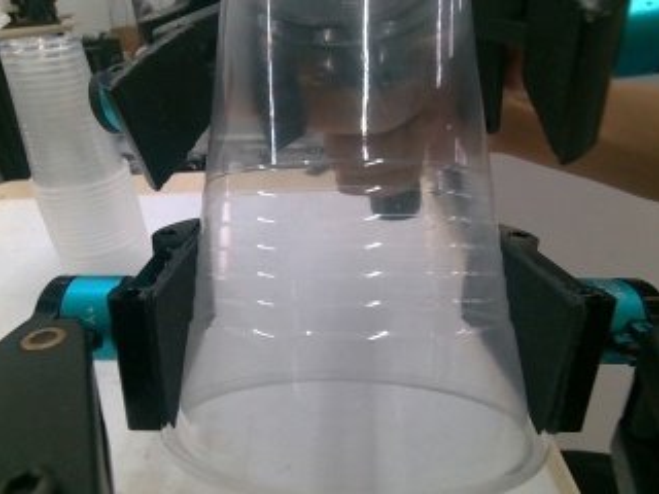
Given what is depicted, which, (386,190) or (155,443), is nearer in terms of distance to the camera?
(386,190)

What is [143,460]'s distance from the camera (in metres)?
0.22

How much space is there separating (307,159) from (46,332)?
0.05 metres

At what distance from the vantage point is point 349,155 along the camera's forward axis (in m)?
0.08

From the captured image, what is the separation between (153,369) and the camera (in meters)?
0.07

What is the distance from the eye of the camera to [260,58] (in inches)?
3.14

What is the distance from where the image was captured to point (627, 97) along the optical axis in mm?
280

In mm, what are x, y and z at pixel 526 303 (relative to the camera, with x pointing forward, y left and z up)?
(84, -36, -10)

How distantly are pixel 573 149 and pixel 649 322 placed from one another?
42 mm

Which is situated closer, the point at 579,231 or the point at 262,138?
the point at 262,138

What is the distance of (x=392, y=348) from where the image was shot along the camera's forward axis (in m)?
0.07

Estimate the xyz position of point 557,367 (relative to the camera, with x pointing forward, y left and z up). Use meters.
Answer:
(0.076, -0.038, -0.020)

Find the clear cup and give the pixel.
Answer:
[357, 309]

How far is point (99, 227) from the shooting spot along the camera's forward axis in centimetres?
31.4

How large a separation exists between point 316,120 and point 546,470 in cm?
21.2

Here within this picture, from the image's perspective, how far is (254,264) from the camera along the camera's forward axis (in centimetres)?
7.4

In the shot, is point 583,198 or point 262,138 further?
point 583,198

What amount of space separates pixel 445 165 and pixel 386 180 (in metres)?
0.01
